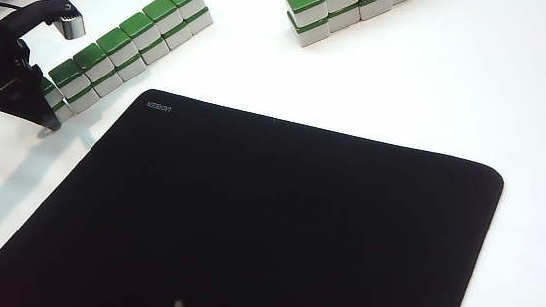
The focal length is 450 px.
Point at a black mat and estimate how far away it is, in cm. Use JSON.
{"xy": [248, 250], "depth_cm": 33.4}
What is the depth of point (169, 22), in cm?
53.8
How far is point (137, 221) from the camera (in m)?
0.389
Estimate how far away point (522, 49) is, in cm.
37.6
